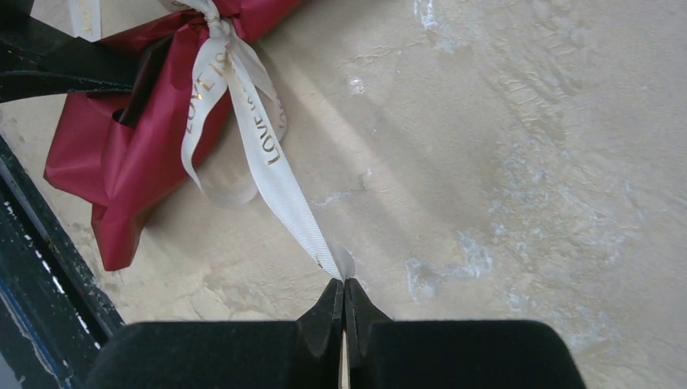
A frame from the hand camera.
### The surface at x=142, y=221 vs the surface at x=565, y=126, which is nearer the lens?
surface at x=565, y=126

### What's the length of the vector from the surface at x=565, y=126 to the surface at x=140, y=43 in inches? Digits only.
10.6

### How far off is the surface at x=327, y=300 from the surface at x=142, y=221 in inches? Digits only.
8.6

### Estimate the distance from the camera to the surface at x=585, y=181. In inches, please. Digits only.
8.1

### What's the depth of the surface at x=327, y=300 in this frame in inches? Digits only.
4.3

### I'd like to know the distance between the surface at x=585, y=181 and the surface at x=91, y=74. In inches, please. Digits only.
11.6

### distance camera the surface at x=91, y=74
In inches, please. Digits only.
7.9

